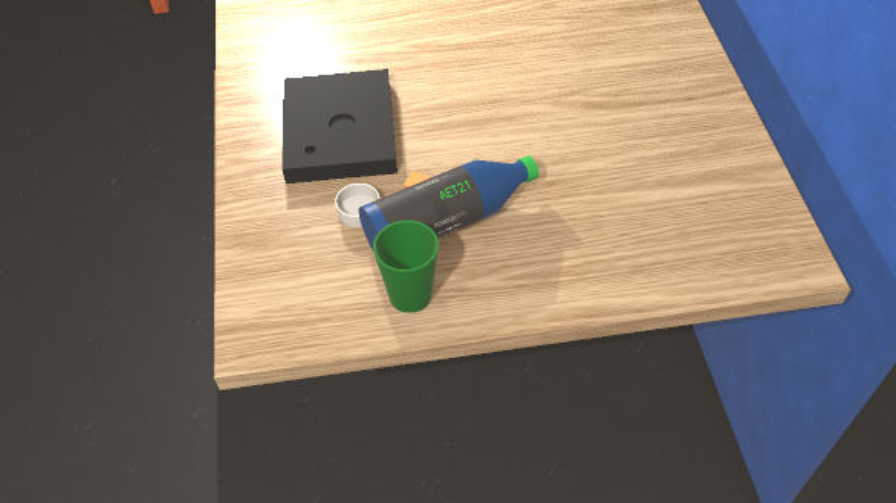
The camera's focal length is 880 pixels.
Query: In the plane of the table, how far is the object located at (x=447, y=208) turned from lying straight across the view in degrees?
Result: ~28 degrees
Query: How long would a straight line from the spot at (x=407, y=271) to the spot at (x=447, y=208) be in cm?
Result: ~13 cm
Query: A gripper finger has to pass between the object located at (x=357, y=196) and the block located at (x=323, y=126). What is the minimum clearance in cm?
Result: ~3 cm
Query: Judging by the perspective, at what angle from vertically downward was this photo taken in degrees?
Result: ~38 degrees
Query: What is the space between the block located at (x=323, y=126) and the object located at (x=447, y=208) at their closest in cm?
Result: ~7 cm
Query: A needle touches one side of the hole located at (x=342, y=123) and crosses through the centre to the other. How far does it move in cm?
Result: ~3 cm
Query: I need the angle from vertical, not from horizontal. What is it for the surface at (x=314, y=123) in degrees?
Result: ~90 degrees
